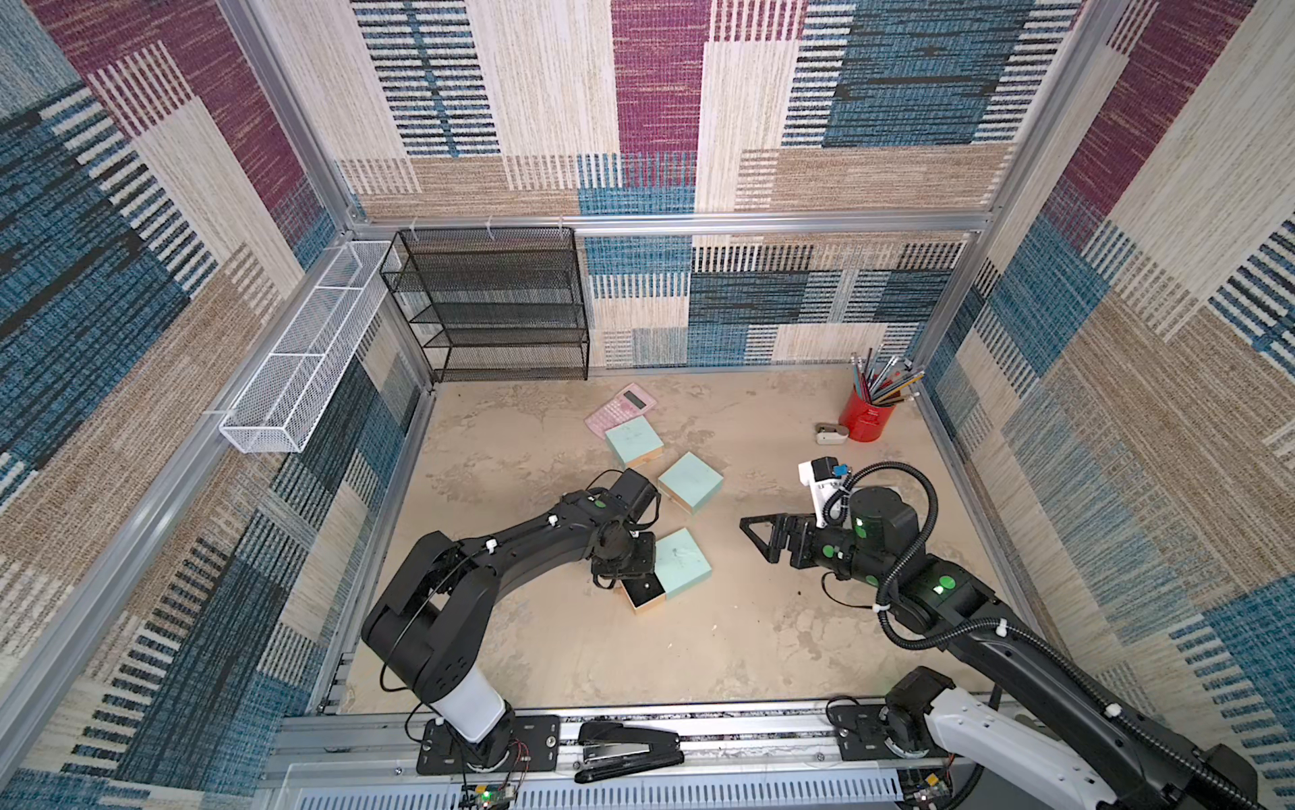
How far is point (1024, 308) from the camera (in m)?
0.907
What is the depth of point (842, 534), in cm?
65.2
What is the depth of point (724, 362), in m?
1.262
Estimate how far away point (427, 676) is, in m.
0.443
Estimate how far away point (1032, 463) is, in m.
0.904
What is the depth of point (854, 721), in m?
0.756
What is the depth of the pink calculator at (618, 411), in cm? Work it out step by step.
True span ≈ 15.5 cm
Opposite edges: (590, 430), (646, 392)
Apparent span = √((646 - 590)² + (430 - 392)²) = 68 px
Focal length ≈ 510 px
Distance = focal length · true span / apparent span = 510 · 15.5 / 68 = 116.2 cm
